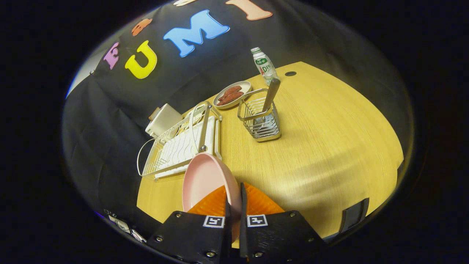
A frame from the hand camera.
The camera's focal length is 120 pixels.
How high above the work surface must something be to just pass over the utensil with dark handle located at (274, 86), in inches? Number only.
5.9
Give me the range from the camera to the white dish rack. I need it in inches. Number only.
19.6
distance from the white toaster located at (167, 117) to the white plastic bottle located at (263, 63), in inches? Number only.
22.7
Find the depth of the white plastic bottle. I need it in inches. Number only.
13.8
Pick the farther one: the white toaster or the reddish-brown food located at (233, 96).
white toaster
